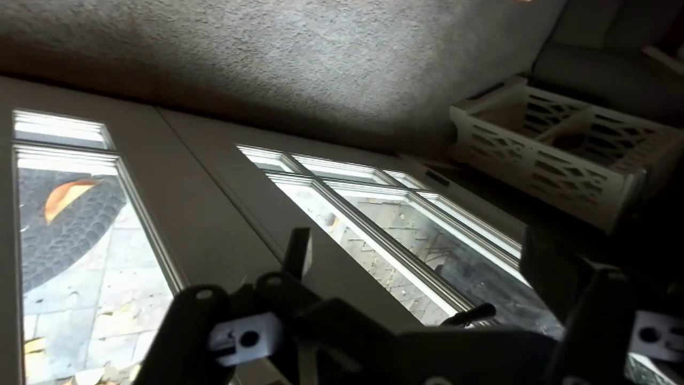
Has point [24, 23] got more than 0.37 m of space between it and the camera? Yep.
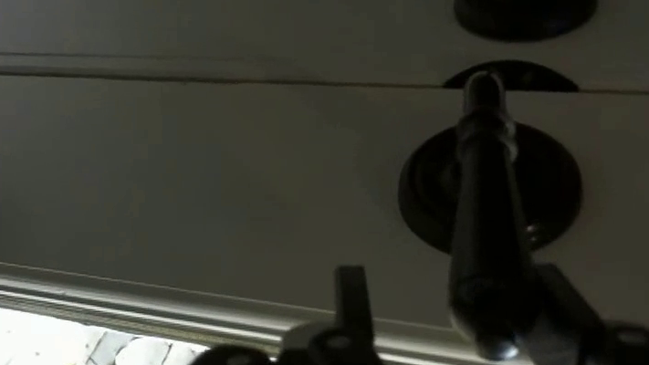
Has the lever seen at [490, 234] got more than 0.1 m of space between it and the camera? Yep.
